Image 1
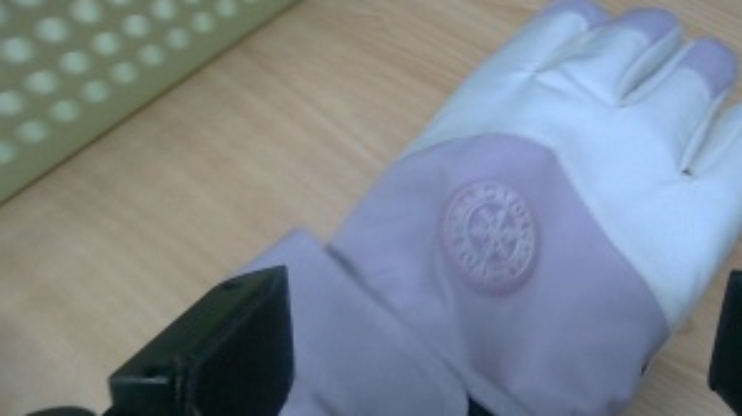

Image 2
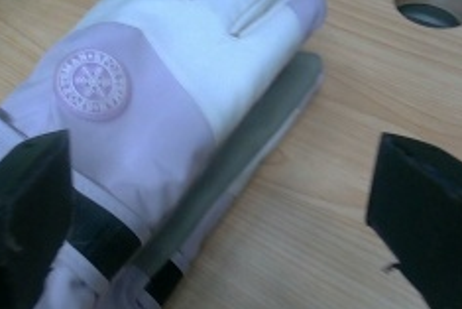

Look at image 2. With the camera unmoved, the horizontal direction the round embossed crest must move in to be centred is right.
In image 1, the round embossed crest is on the right.
